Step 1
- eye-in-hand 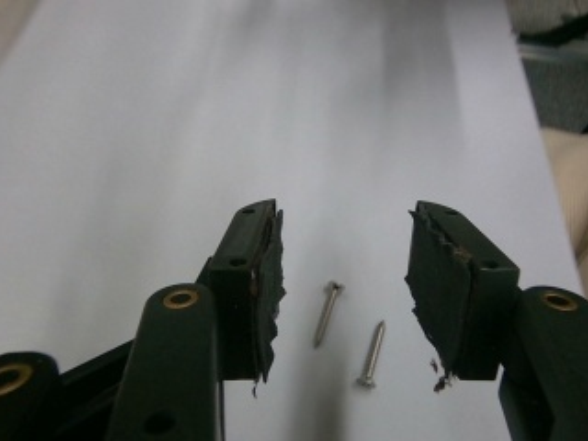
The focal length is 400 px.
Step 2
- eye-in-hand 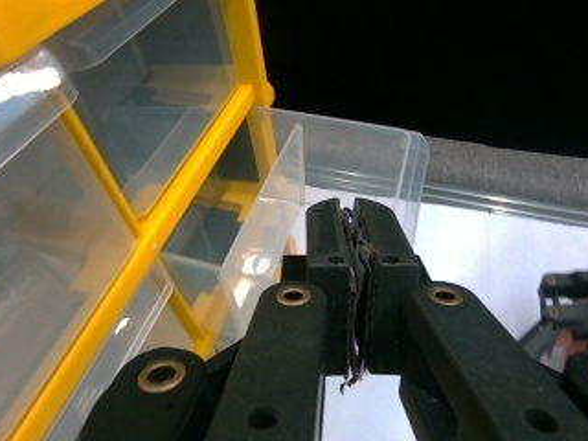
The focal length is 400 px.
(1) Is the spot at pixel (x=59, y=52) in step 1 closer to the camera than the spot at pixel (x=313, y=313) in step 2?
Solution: no
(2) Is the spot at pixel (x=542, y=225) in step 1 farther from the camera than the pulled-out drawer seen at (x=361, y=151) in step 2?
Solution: no
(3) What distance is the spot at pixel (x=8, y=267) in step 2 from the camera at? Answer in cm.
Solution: 11.4
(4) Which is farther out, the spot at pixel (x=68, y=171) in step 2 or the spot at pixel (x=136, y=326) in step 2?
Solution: spot at pixel (x=136, y=326) in step 2
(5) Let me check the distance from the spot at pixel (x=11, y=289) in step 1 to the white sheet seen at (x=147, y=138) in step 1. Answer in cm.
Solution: 8.2
